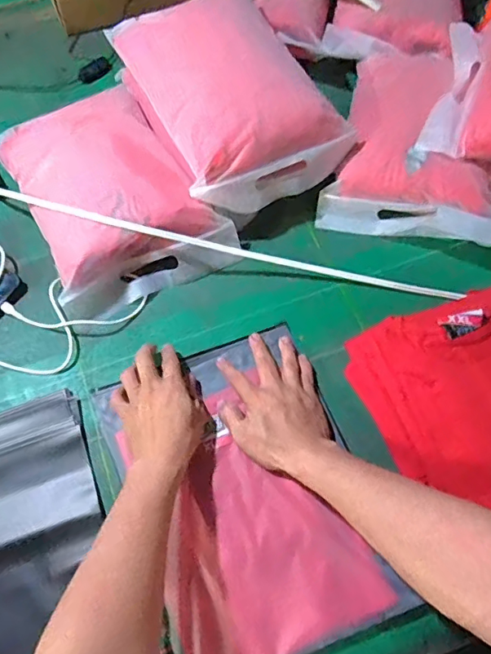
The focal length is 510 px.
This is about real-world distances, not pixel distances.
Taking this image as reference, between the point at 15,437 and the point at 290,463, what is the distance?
32.1 cm

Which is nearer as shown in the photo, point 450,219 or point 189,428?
point 189,428

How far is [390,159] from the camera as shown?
2.260ft

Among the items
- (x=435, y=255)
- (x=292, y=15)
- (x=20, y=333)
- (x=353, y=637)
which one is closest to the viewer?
(x=353, y=637)

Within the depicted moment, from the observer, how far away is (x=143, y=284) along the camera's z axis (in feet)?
2.19

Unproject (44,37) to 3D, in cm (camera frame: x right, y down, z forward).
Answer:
(-33.6, -48.2, 86.8)

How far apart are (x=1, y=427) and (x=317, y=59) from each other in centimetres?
70.9

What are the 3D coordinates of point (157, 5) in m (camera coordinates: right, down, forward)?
(-0.140, -0.505, 0.825)

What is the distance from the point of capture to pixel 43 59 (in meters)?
0.85

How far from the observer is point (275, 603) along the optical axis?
504 mm

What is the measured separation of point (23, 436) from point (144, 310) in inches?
8.30

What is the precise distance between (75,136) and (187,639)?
0.60m

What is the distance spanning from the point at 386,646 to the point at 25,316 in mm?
551

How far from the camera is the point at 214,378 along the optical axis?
0.62m

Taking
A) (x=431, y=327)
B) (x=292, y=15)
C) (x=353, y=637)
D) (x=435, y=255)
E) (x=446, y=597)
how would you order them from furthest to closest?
(x=292, y=15) → (x=435, y=255) → (x=431, y=327) → (x=353, y=637) → (x=446, y=597)

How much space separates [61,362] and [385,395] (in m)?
0.39

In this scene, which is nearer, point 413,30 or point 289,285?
point 289,285

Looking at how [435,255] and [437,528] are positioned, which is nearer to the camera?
[437,528]

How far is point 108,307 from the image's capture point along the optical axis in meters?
0.65

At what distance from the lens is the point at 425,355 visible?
0.55 m

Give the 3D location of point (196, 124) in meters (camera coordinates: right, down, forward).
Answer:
(-0.061, -0.247, 0.636)

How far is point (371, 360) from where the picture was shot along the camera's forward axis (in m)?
0.58

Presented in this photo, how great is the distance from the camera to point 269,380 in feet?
1.97
